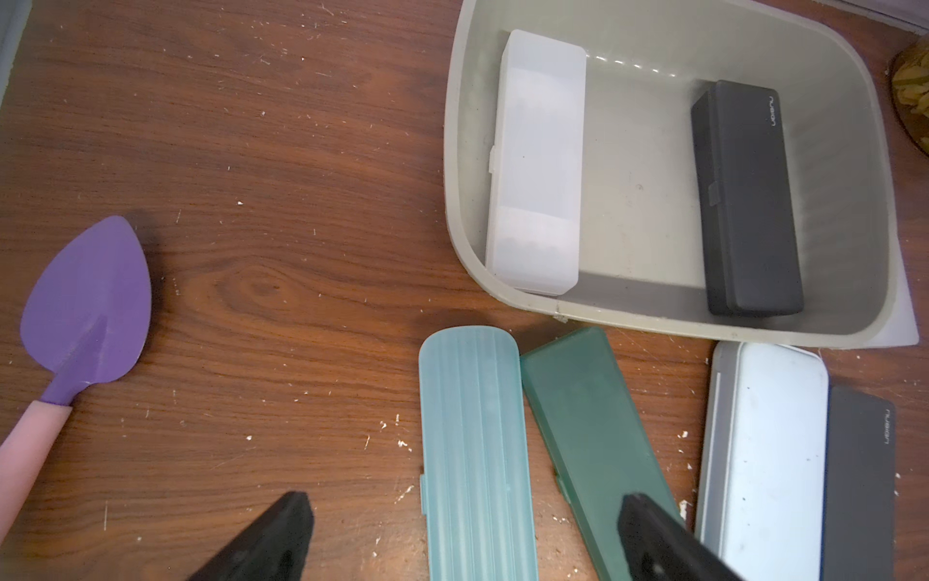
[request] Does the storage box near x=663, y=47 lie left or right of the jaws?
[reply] From what I can see, right.
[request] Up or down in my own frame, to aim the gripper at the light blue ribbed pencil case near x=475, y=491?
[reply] Move down.
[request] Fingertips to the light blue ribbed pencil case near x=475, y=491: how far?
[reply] 15.0cm from the fingertips.
